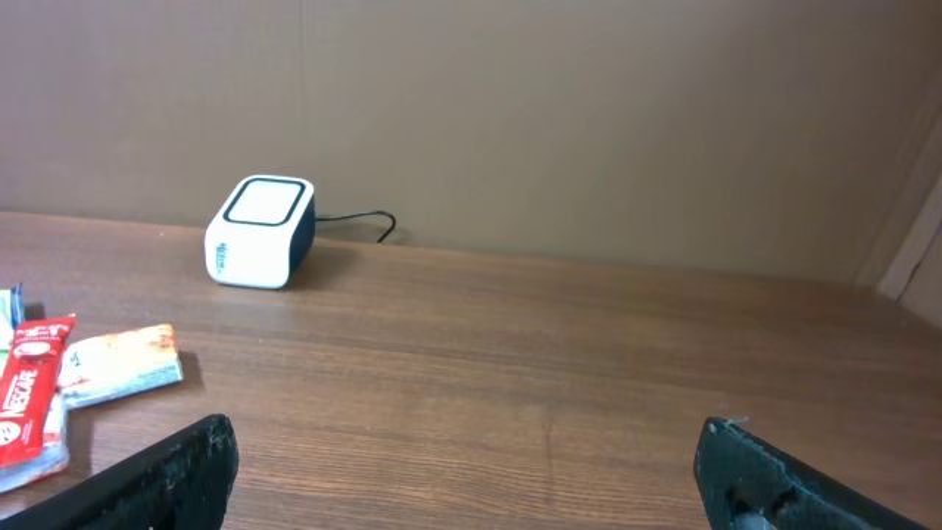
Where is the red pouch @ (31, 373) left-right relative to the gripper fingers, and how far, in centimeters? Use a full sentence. To be in line with the red pouch @ (31, 373), the fingertips should slide 28.6 cm to the left.
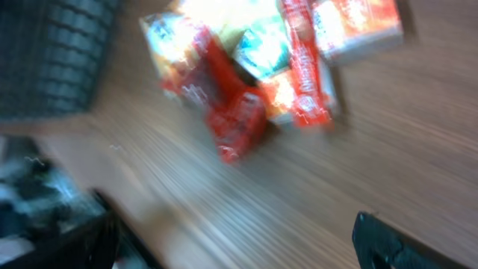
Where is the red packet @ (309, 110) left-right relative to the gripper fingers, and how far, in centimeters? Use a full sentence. To be in line with the red packet @ (309, 110), the fingertips should slide 7.4 cm to the right.
